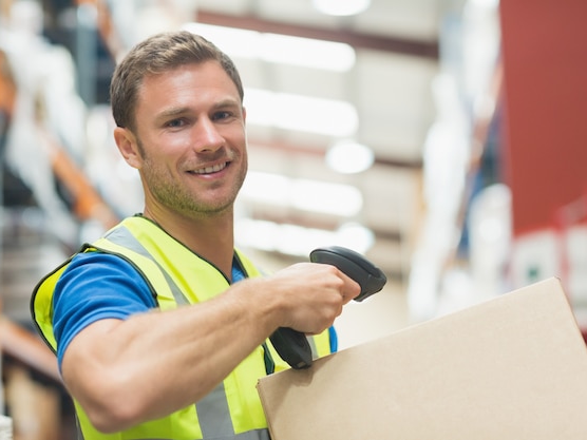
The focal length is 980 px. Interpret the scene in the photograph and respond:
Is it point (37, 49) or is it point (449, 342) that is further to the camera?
point (37, 49)

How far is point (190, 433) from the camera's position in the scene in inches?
55.1

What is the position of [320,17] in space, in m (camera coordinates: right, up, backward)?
(0.33, 2.47, -11.96)

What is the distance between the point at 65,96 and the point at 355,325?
47.4ft

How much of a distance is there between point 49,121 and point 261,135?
10246 mm

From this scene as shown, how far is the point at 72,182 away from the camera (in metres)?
6.08

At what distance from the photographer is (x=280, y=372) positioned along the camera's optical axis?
55.3 inches

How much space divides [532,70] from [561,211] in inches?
38.9

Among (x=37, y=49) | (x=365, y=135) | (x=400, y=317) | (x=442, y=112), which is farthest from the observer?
(x=400, y=317)

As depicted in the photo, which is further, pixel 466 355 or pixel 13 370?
pixel 13 370

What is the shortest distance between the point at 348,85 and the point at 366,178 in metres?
3.61

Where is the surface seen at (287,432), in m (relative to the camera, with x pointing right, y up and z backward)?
(-0.01, -0.30, -1.39)

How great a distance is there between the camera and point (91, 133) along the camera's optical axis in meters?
6.67

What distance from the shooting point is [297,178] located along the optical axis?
57.4 ft

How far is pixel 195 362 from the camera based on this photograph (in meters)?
1.26

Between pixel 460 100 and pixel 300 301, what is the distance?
7.33 metres

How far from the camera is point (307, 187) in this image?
17.8m

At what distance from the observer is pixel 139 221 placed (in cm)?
167

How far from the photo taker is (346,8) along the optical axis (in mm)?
11298

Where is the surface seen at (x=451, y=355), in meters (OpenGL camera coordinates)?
(0.22, -0.19, -1.35)

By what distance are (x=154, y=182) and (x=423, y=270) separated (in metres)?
11.6

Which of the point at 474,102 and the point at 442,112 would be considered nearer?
the point at 474,102

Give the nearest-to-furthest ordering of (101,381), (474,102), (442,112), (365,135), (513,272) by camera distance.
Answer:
(101,381)
(513,272)
(474,102)
(442,112)
(365,135)
